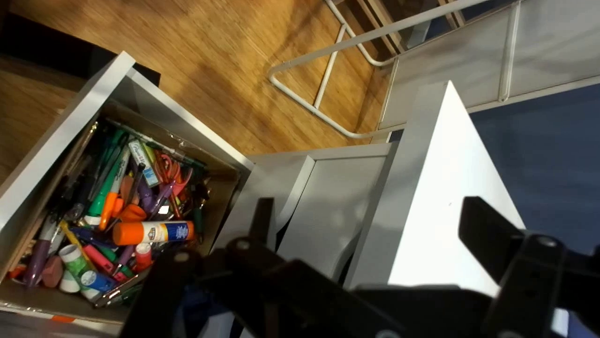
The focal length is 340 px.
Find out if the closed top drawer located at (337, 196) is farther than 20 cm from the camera Yes.
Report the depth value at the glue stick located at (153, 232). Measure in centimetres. 42.7
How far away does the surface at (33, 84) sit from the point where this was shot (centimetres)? 70.0
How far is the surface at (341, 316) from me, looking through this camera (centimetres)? 7.6
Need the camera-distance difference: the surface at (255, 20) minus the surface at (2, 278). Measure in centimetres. 75.6
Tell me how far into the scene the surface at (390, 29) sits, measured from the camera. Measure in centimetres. 77.3
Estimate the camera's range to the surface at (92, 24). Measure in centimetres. 78.4
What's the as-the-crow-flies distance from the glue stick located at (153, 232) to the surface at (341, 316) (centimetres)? 40.3
